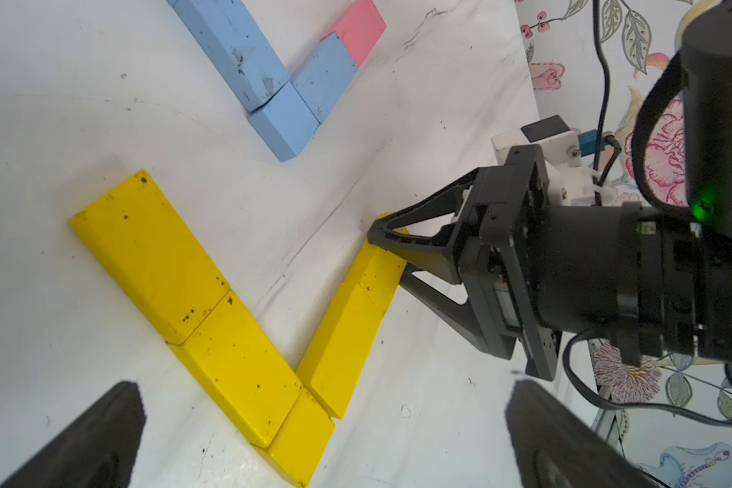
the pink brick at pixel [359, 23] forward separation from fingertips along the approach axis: 9.1 in
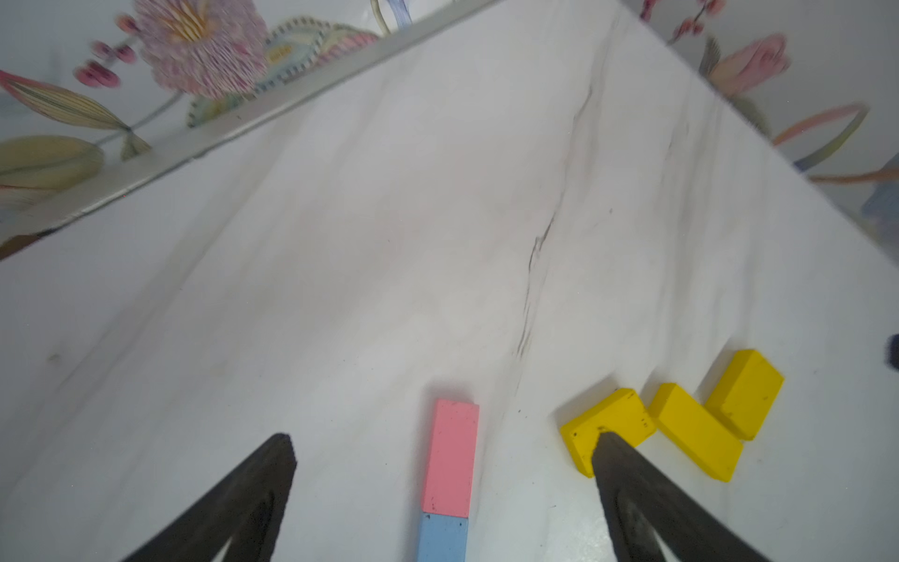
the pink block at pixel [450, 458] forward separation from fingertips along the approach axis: 2.5 in
